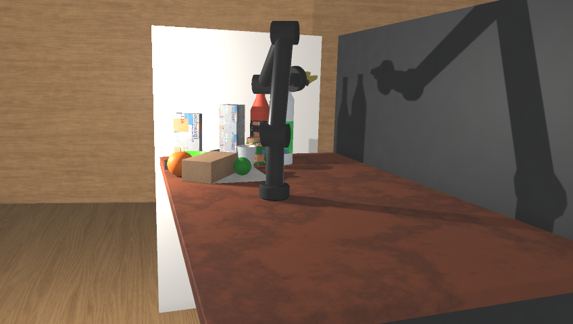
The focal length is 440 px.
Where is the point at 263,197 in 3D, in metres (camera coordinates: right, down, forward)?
(-0.058, 0.088, 1.099)

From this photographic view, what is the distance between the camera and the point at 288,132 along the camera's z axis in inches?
42.97

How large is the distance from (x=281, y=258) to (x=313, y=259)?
0.053 m

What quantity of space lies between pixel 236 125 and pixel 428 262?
0.951m

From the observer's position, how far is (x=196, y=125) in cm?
161.7

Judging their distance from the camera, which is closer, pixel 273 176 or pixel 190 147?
pixel 273 176

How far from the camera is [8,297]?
84.44 inches

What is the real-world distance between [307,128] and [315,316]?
5.210 ft

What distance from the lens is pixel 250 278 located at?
0.657 meters

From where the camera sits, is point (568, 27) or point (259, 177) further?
point (259, 177)

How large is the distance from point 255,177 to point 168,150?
70.5 centimetres

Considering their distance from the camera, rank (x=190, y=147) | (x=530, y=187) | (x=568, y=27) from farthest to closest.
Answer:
(x=190, y=147) → (x=530, y=187) → (x=568, y=27)

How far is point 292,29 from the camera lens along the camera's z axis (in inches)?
42.85

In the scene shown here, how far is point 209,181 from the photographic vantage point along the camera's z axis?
4.123ft

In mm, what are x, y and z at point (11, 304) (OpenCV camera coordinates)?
(-1288, 667, 2082)

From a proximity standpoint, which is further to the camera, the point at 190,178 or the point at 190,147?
the point at 190,147

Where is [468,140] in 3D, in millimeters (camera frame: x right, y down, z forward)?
(462, -56, 1126)

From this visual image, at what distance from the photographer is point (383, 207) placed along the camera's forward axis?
106.0 centimetres

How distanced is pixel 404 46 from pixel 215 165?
27.12 inches

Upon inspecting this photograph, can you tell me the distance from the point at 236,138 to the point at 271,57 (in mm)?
433

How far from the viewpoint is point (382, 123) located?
1522mm

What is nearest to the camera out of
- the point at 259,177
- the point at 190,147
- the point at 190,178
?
the point at 190,178

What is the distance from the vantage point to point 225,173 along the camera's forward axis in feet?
4.414
